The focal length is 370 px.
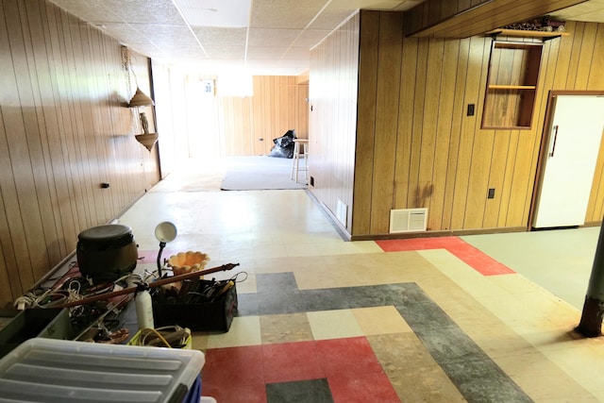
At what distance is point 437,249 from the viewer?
12.2 feet

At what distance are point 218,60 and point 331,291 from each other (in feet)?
18.9

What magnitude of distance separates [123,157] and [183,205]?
1.03m

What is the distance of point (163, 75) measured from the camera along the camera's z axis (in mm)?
7832

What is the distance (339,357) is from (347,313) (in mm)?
470

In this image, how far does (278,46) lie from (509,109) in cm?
321

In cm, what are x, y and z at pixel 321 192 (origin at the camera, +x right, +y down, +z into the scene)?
(28, -14, 541)

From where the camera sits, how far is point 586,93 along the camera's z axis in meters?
3.99

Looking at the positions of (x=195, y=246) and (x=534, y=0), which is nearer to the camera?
(x=534, y=0)

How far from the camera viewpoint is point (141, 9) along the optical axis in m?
3.48

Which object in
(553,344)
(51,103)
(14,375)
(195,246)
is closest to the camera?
(14,375)

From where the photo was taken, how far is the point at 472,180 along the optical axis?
4027 mm

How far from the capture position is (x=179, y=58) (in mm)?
6852

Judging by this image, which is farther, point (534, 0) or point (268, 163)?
point (268, 163)

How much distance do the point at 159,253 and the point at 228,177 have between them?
492cm

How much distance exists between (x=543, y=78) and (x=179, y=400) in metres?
4.47

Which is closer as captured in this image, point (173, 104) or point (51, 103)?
point (51, 103)

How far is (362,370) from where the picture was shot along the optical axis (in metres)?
1.97

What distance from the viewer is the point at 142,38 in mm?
4836

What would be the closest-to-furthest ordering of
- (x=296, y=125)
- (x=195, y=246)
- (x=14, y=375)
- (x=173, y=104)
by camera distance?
(x=14, y=375)
(x=195, y=246)
(x=173, y=104)
(x=296, y=125)

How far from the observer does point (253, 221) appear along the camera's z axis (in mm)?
4586

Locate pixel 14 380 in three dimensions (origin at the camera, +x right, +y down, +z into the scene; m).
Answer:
(-0.82, 0.51, 1.06)

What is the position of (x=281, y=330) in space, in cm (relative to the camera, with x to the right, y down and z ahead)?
(-13, 81, 232)
